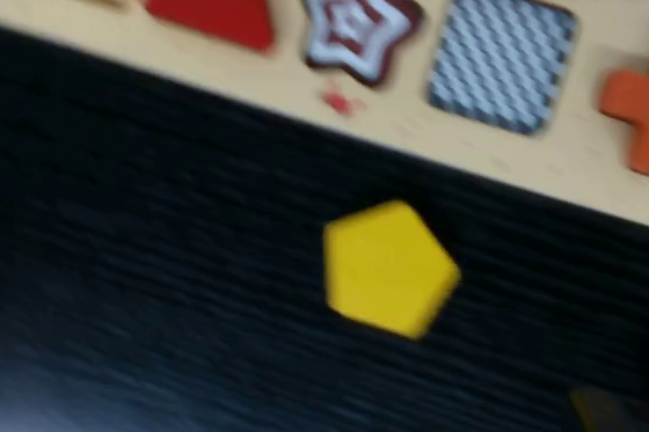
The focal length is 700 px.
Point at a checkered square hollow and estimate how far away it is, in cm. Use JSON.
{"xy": [504, 56], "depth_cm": 18.8}
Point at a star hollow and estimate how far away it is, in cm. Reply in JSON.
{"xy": [359, 19], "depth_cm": 18.9}
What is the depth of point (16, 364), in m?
0.213
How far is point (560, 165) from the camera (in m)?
0.191
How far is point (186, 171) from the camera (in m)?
0.201
